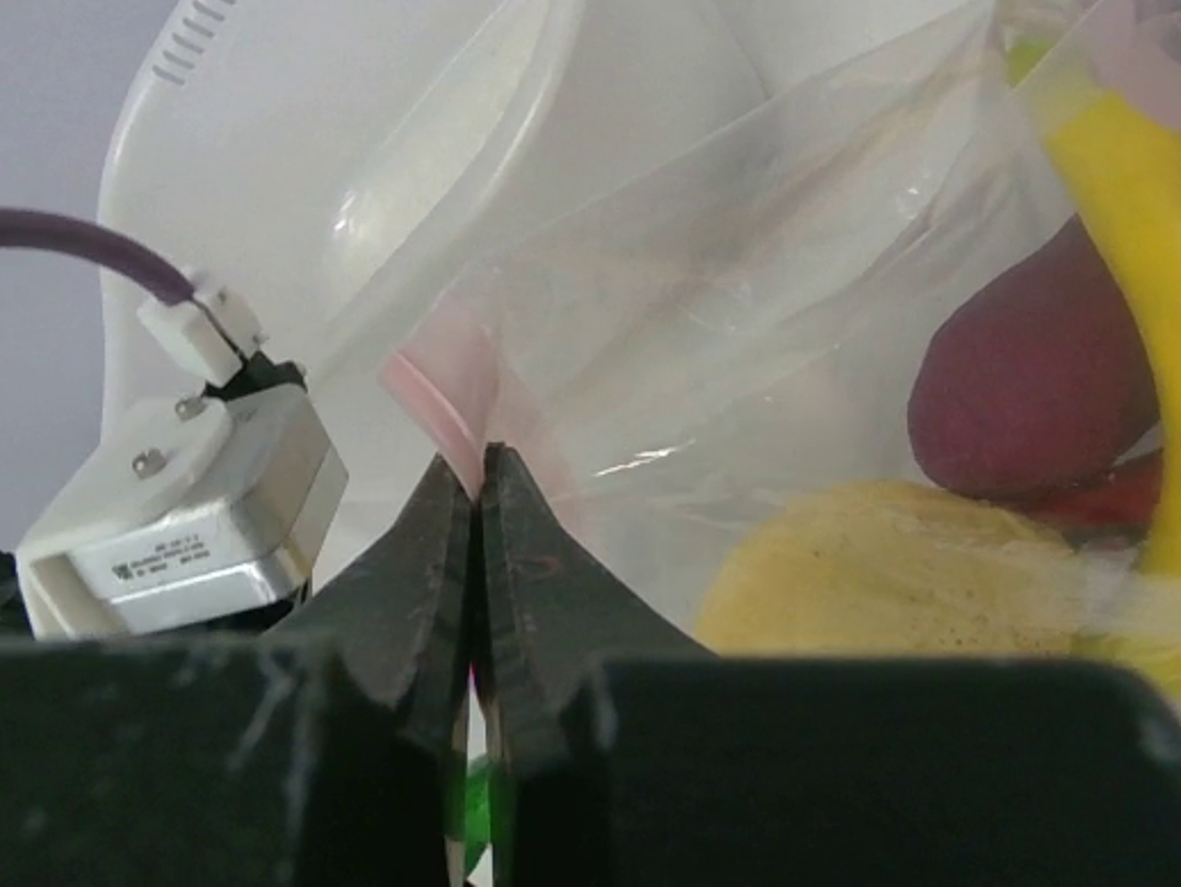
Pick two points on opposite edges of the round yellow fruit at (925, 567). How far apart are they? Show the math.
Physical span ≈ 7.6 cm
Edge pixels: (721, 567), (1079, 567)
Span in pixels = 1079 - 721 = 358 px
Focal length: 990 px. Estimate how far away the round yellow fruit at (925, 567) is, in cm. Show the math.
Distance = focal length × physical span / span in pixels = 990 × 7.6 / 358 = 21.0 cm
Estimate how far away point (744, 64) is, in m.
0.395
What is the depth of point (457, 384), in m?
0.139
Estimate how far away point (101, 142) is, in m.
0.768
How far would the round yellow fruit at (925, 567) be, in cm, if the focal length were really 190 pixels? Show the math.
Distance = focal length × physical span / span in pixels = 190 × 7.6 / 358 = 4.0 cm
